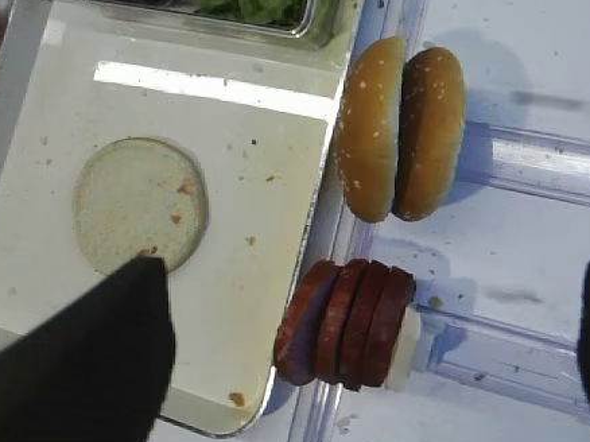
**Hey, is the hand aimed at the bun seen at (434, 89) to within about 2 centimetres?**
no

**Along the approach vector, what's the offset from the TCP to the bun seen at (434, 89)? Spell it out.**
twenty centimetres

